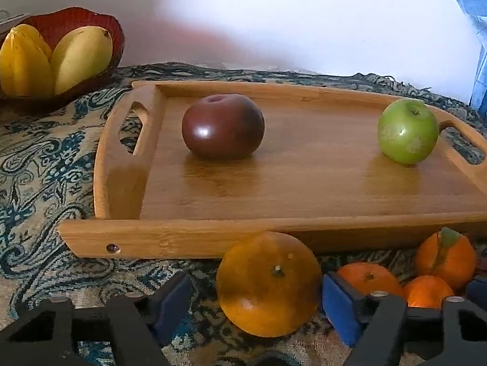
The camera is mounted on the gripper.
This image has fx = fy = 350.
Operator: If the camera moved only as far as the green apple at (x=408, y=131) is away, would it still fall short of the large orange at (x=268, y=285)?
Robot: no
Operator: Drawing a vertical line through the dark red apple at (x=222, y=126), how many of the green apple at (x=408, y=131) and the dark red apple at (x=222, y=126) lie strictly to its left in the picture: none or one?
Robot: none
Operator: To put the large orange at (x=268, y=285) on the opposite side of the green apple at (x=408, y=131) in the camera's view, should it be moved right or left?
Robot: right
